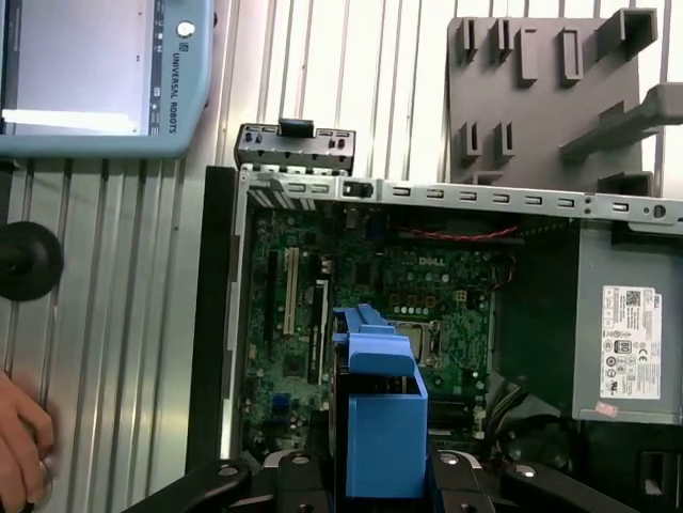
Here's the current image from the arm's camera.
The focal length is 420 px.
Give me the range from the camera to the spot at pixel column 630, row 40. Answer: 44.7 cm
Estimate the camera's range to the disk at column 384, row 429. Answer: 11.1 cm
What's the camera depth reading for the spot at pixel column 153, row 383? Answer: 43.9 cm
